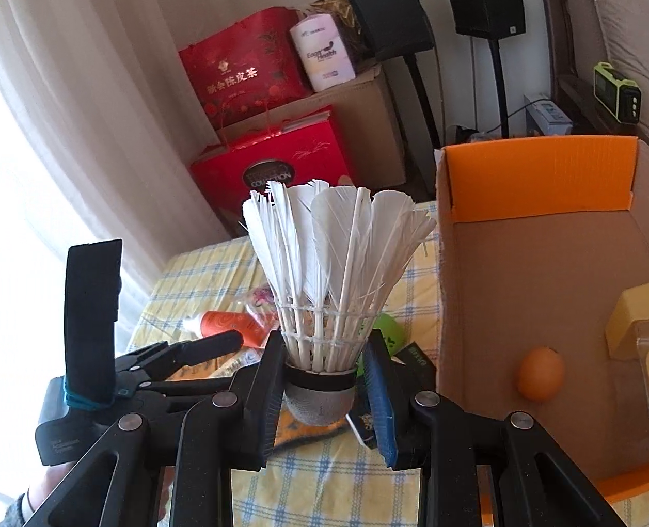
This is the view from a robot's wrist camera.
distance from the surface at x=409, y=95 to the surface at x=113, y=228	80.0 cm.
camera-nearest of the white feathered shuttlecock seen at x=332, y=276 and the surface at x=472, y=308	The white feathered shuttlecock seen at x=332, y=276.
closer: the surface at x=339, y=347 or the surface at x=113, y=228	The surface at x=339, y=347.
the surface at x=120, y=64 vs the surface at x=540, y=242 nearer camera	The surface at x=540, y=242.
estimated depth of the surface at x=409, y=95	78.9 cm.
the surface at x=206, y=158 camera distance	61.6 cm.
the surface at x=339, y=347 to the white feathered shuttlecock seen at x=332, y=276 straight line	2.4 cm.
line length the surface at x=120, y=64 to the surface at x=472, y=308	60.6 cm.
